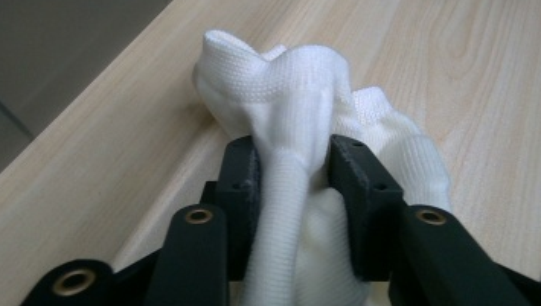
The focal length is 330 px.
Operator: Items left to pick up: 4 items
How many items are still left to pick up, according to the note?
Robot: 4 items
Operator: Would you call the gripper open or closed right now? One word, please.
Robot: Closed
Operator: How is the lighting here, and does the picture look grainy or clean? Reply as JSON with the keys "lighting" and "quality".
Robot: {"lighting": "dim", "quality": "slightly grainy"}
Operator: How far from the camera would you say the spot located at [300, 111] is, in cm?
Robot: 8.6 cm
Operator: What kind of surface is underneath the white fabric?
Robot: A light wood-grain surface
